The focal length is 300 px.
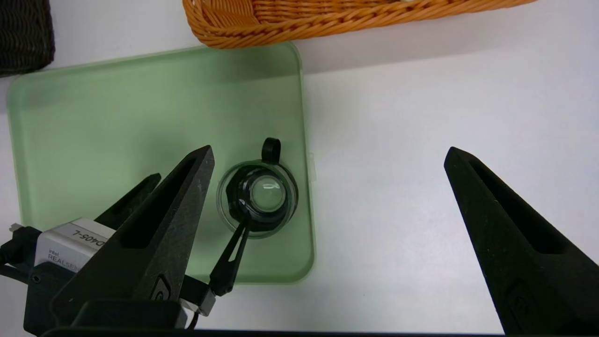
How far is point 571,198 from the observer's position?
0.291 meters

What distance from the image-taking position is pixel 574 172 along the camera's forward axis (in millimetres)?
290

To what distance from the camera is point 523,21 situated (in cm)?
29.3

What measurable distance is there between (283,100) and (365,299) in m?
0.236

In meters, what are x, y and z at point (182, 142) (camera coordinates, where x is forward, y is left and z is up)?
(0.358, 0.141, 0.033)

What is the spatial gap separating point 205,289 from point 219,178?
146mm

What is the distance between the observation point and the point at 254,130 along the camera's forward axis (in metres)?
0.342

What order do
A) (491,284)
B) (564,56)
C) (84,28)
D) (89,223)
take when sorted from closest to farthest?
(491,284) → (89,223) → (564,56) → (84,28)

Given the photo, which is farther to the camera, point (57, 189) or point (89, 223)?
point (57, 189)

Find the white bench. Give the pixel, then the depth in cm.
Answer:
[420,164], 31.5 cm

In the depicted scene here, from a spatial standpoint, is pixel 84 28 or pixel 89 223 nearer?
pixel 89 223

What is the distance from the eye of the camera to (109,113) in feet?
1.224

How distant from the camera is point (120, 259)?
6.9cm

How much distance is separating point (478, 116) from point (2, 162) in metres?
0.592

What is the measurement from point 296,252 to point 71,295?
290 millimetres

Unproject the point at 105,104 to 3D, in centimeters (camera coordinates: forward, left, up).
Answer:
(37.4, 24.4, 8.2)

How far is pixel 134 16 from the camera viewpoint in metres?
0.365

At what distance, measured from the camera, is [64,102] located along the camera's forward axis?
0.384 meters
